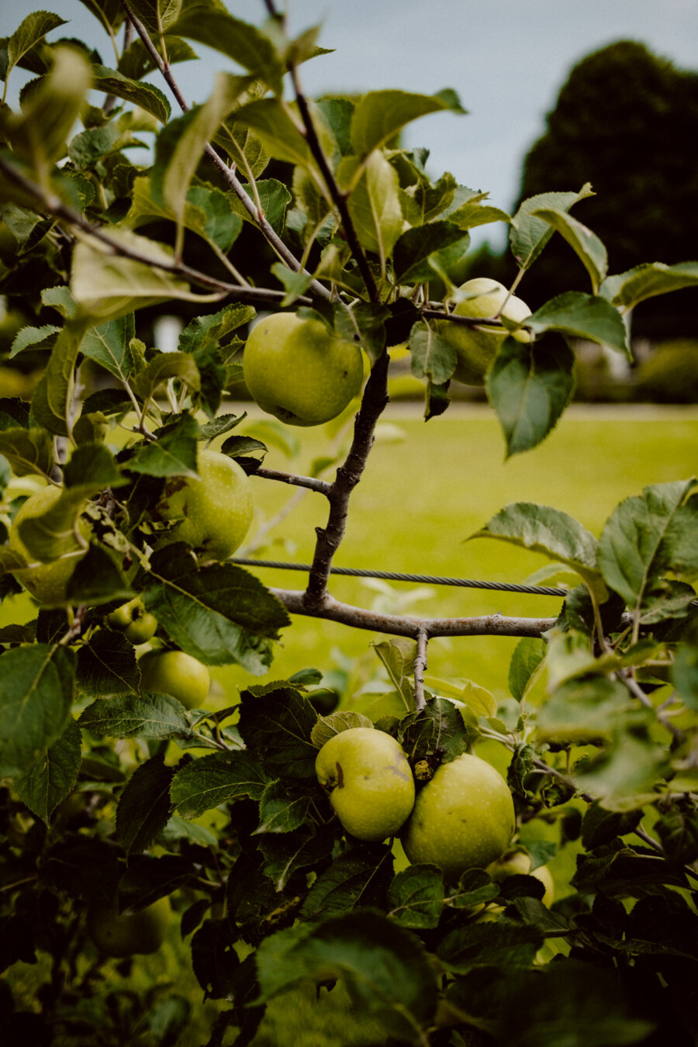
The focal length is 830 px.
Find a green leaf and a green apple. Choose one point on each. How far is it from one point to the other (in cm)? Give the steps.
Green leaf: at (125, 277), depth: about 35.4 cm
Green apple: at (461, 818), depth: about 47.4 cm
Difference in the image plane: about 31.6 cm
Depth difference = 47.4 - 35.4 = 12.0 cm
Straight-line distance = sqrt(difference in the image plane^2 + depth difference^2) = sqrt(31.6^2 + 12.0^2) = 33.8 cm
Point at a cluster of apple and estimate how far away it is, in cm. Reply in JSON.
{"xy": [430, 814], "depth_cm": 47.9}
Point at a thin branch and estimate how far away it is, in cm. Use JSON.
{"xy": [410, 624], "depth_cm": 60.1}
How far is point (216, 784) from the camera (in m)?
0.50
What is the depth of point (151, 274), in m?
0.36
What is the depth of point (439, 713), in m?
0.48
